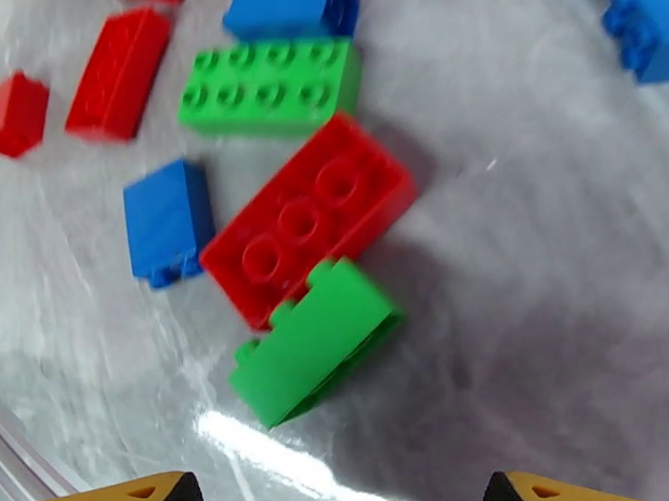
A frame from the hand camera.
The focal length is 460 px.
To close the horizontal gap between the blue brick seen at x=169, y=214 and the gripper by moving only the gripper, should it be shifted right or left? left
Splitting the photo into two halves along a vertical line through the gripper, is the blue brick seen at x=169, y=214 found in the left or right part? left
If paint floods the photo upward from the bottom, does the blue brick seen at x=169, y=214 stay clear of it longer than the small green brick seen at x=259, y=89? no
